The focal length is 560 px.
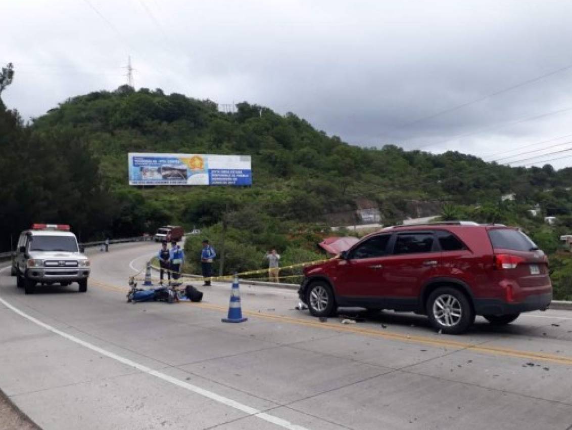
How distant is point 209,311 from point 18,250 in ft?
35.1

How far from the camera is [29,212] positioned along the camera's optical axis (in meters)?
38.1

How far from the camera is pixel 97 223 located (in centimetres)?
5825

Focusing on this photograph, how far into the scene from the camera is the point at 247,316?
1239cm

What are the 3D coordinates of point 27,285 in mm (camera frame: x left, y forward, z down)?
(8255, 17970, 2247)

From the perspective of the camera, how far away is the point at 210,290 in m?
19.0

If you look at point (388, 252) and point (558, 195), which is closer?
point (388, 252)

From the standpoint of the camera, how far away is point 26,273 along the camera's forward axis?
58.5 feet

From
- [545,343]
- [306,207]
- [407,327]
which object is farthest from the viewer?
[306,207]

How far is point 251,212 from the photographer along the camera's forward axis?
46.2 meters

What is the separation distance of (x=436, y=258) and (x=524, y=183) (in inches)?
2769

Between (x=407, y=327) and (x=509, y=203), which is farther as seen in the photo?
(x=509, y=203)

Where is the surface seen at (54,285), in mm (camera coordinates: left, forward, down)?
(8818, 21503, 2670)

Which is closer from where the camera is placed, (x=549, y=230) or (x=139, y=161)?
(x=549, y=230)

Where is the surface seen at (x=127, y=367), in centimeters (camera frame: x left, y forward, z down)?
(220, 783, 211)

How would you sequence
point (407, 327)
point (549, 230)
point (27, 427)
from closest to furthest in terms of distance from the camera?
point (27, 427) → point (407, 327) → point (549, 230)

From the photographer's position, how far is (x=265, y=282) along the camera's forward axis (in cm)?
2141

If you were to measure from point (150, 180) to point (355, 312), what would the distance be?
67296 millimetres

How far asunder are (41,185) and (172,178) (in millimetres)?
38670

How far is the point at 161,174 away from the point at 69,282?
60.0 metres

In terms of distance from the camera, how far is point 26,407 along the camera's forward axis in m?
6.11

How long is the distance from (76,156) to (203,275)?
41676mm

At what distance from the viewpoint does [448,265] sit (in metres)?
9.63
